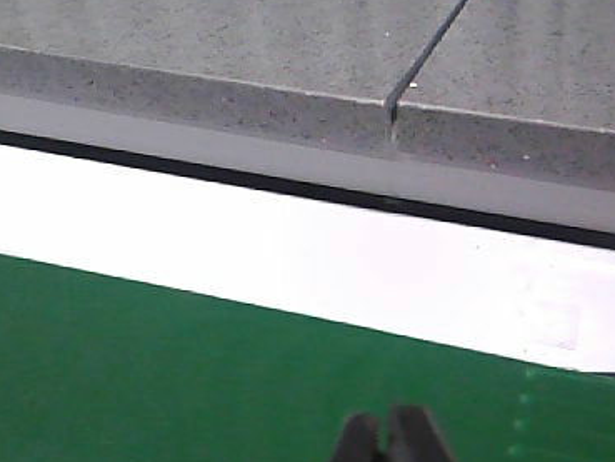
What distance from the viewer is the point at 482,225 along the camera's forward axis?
0.599 m

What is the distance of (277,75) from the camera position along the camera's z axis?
0.592m

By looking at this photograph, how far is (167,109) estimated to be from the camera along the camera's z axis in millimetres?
631

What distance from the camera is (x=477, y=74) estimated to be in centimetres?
57.6

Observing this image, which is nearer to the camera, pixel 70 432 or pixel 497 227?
pixel 70 432

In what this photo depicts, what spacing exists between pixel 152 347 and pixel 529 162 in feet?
0.899

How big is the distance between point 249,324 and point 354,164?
0.722ft

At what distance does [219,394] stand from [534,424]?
0.471 feet

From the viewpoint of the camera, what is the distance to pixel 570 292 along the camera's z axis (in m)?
0.530

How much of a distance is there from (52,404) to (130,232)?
0.245m

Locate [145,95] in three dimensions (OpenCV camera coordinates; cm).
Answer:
(-12.0, -10.1, 63.1)

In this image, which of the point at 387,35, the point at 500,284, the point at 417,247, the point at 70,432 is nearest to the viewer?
the point at 70,432

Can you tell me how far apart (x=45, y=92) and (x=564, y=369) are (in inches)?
18.57

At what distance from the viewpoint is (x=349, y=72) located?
590mm

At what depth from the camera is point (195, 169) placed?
67.5cm

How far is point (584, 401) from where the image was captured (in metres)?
0.360

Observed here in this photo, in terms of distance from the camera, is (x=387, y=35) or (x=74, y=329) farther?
(x=387, y=35)

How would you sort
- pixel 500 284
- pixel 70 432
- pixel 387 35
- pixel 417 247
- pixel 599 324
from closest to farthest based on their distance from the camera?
1. pixel 70 432
2. pixel 599 324
3. pixel 500 284
4. pixel 417 247
5. pixel 387 35

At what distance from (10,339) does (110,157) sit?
0.986 ft

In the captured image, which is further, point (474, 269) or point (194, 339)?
point (474, 269)

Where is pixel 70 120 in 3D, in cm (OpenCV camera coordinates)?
(-19.1, -8.9, 69.3)

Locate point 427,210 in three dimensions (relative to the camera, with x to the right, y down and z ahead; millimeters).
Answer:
(90, -15, 611)

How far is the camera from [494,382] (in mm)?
373
